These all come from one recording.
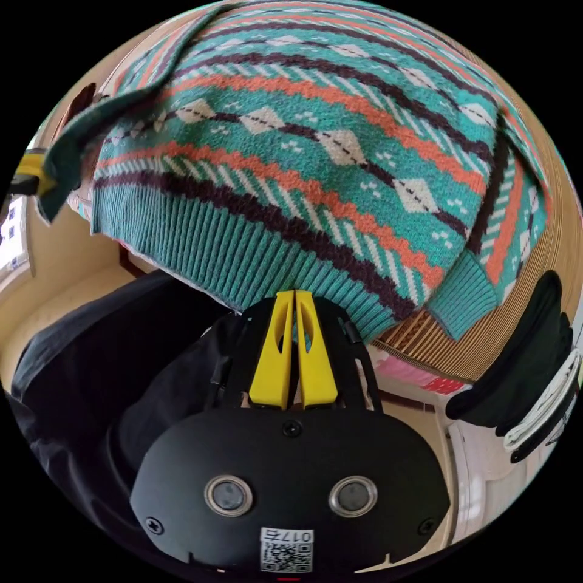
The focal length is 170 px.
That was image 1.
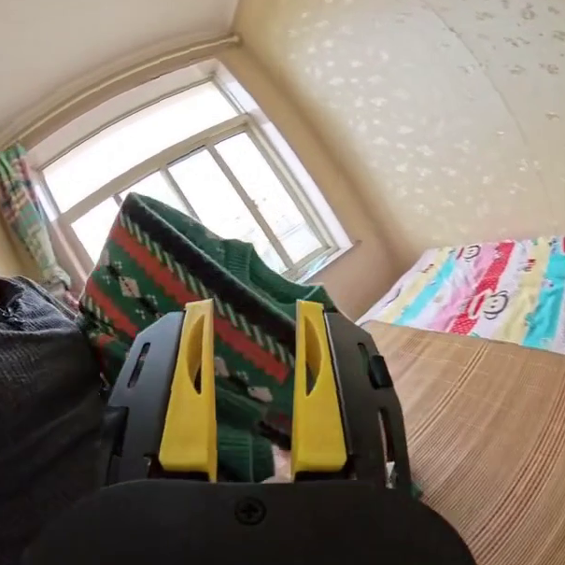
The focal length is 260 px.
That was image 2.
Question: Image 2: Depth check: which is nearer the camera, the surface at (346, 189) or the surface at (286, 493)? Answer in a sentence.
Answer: In the comparison between the surface at (346, 189) and the surface at (286, 493), the closer to the camera is the surface at (286, 493).

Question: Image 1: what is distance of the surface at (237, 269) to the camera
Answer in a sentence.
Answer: Relative to the camera, the surface at (237, 269) sits at a depth of 162 mm.

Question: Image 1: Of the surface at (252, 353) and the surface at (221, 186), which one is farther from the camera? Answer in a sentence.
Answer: Measured from the camera, the farther of the surface at (221, 186) and the surface at (252, 353) is the surface at (221, 186).

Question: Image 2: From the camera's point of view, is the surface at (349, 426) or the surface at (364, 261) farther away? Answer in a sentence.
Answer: Between the surface at (364, 261) and the surface at (349, 426), the one lying at greater depth is the surface at (364, 261).

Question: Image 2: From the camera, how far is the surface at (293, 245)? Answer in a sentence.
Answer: The camera sees the surface at (293, 245) at a depth of 1879 mm.

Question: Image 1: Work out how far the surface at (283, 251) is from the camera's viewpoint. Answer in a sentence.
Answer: Seen from the camera, the surface at (283, 251) lies at a depth of 146 mm.

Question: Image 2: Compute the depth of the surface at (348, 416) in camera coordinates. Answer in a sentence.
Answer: Measured from the camera, the surface at (348, 416) is 68 mm away.

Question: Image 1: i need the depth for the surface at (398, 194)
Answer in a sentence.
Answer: The estimated depth of the surface at (398, 194) from the camera is 108 mm.

